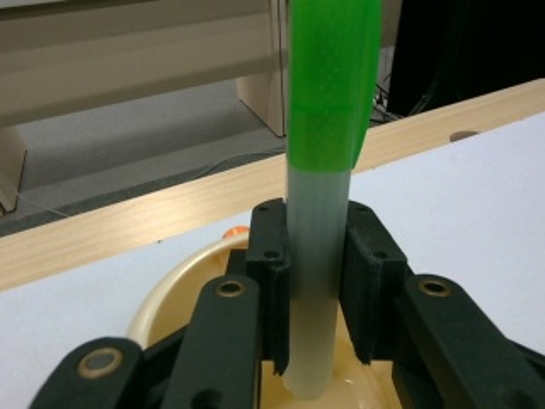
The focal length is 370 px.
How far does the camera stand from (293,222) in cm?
8.7

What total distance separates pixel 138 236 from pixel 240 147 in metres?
1.605

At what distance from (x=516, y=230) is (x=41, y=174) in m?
2.027

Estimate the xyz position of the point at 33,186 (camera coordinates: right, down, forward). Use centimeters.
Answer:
(-112.1, -8.4, 173.3)

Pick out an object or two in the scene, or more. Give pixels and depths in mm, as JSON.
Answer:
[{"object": "bright green cap", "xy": [332, 77], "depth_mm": 69}, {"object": "pen", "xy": [317, 254], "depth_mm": 88}]

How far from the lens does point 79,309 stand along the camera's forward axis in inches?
9.48

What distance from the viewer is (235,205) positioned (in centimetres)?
35.3

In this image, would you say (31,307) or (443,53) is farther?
(443,53)

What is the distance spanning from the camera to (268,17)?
1.499m

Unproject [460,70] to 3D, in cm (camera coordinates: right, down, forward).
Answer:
(64.9, -46.1, 125.2)

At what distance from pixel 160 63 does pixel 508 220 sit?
1.452m

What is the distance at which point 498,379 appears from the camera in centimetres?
4.9

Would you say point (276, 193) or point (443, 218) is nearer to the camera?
point (443, 218)

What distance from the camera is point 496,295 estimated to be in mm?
230

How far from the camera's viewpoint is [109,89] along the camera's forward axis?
1.452 metres

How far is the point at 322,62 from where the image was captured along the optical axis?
0.068 m

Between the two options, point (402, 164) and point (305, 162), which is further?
point (402, 164)

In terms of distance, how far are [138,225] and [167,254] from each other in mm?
80
